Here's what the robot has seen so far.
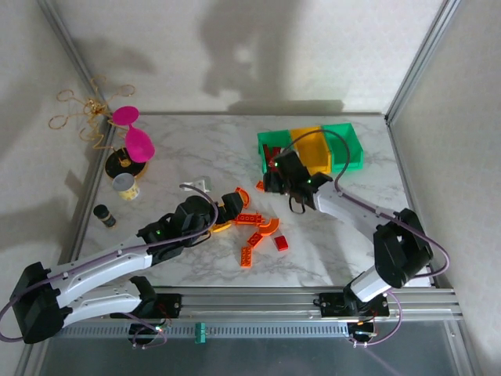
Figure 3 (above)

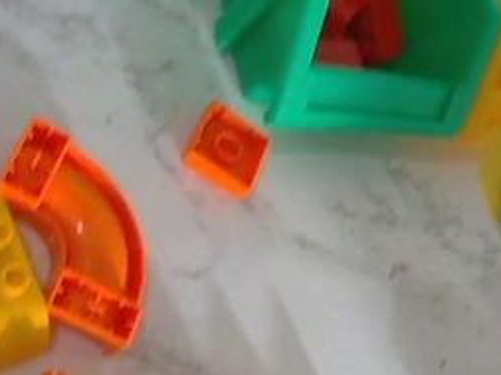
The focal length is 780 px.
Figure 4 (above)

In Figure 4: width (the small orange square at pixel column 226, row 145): 3.2 centimetres.
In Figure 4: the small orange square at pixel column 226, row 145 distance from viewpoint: 33.8 centimetres.
